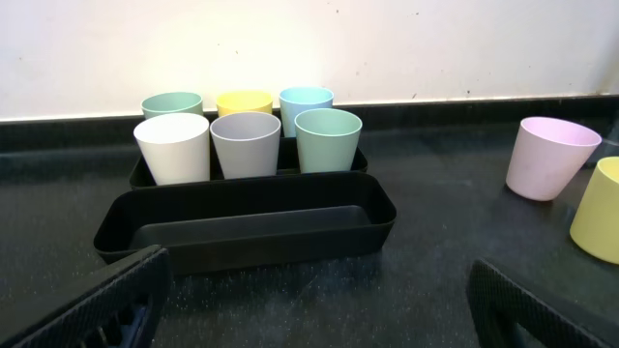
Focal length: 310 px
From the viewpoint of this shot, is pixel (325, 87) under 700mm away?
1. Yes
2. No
1.
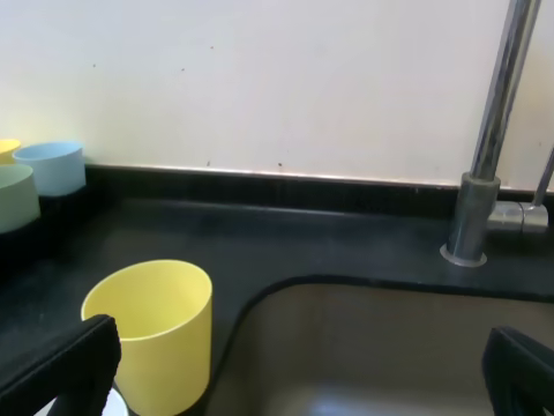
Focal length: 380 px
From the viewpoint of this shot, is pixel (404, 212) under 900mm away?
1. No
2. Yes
2.
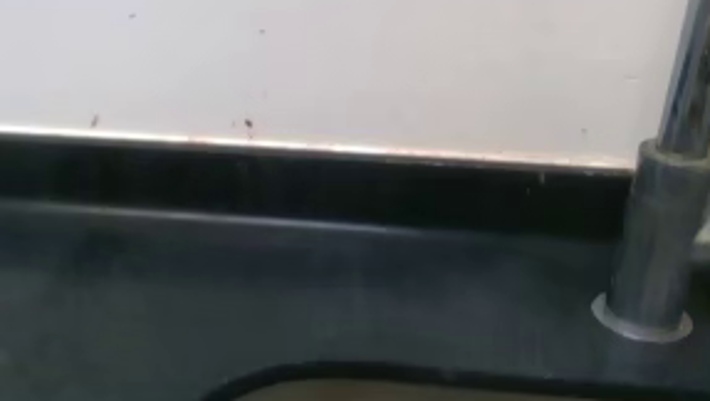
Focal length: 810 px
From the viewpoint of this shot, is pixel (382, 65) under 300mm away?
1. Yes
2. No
2.
